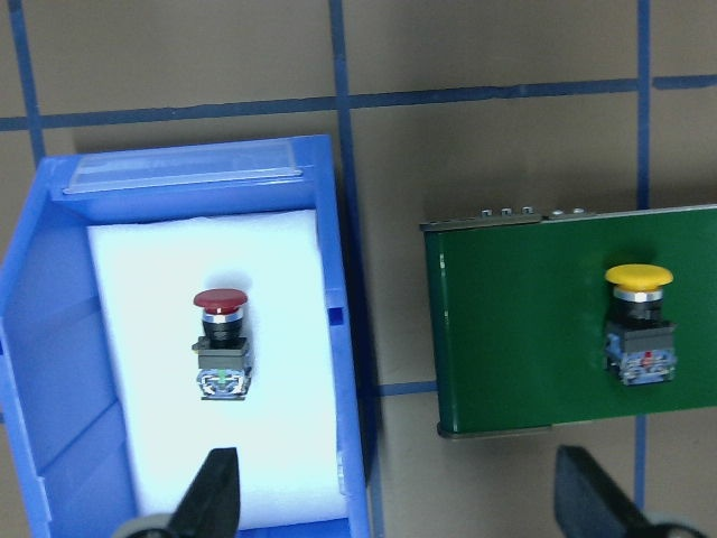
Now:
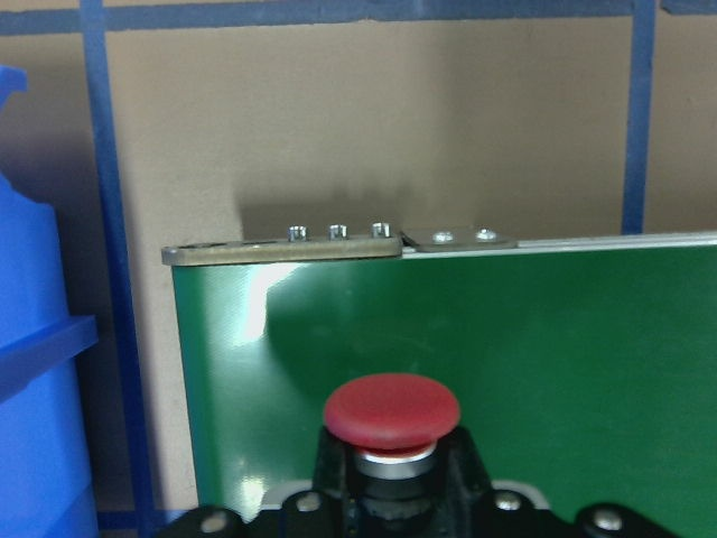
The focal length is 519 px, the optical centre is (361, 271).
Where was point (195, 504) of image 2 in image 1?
[393, 381]
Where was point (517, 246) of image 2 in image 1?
[593, 214]
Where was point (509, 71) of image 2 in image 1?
[572, 122]
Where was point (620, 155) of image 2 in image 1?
[633, 166]
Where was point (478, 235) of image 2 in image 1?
[572, 211]
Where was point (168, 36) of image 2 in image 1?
[386, 110]
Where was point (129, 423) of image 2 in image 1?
[356, 333]
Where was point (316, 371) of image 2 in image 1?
[497, 281]
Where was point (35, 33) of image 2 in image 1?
[311, 110]
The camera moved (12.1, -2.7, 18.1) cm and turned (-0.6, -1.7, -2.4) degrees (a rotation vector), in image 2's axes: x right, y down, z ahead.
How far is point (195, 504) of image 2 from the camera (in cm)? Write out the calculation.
Match in image 1: (393, 381)
Lens distortion: small
With the camera's turn undone = (393, 381) rotated by (0.6, 1.7, 2.4) degrees = (404, 377)
Parallax in x = 404 − 195 = 209 px
Pixels from centre = 404 − 361 = 43 px
Depth = (focal length × move right − pixels from centre × move ahead) ÷ parallax = (519 × 12.1 − 43 × 18.1) ÷ 209 = (6279.9 − 778.3) ÷ 209 = 5501.6 ÷ 209 = 26.3 cm
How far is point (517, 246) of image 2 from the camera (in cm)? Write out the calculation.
Match in image 1: (593, 214)
Lens distortion: small
With the camera's turn undone = (593, 214) rotated by (0.6, 1.7, 2.4) degrees = (614, 218)
Parallax in x = 614 − 517 = 97 px
Pixels from centre = 614 − 361 = 253 px
Depth = (focal length × move right − pixels from centre × move ahead) ÷ parallax = (519 × 12.1 − 253 × 18.1) ÷ 97 = (6279.9 − 4579.3) ÷ 97 = 1700.6 ÷ 97 = 17.5 cm
